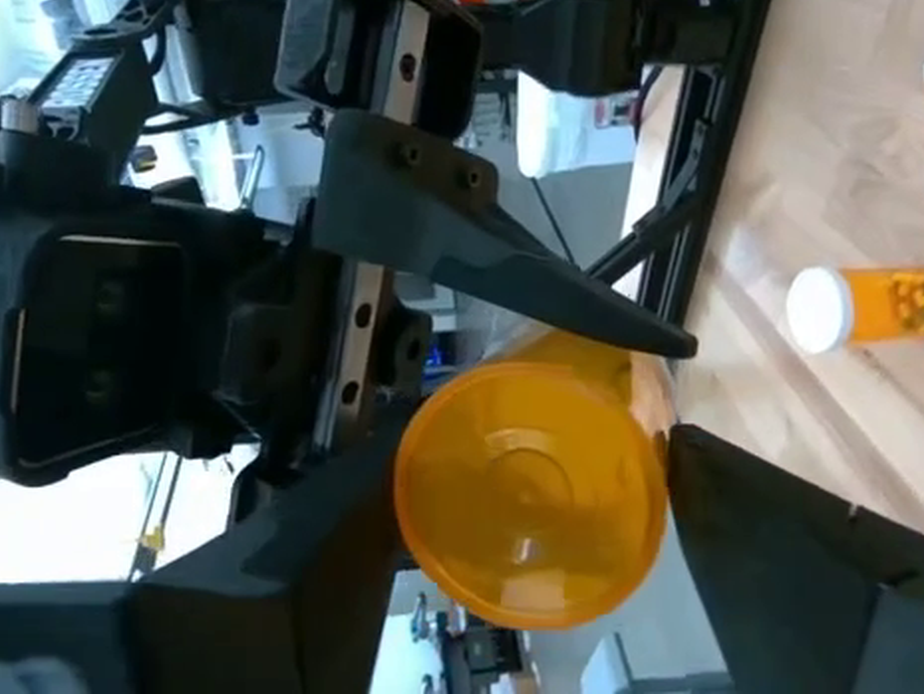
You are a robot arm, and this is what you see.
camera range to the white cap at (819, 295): 33.3 centimetres
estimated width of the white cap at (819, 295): 3.6 centimetres
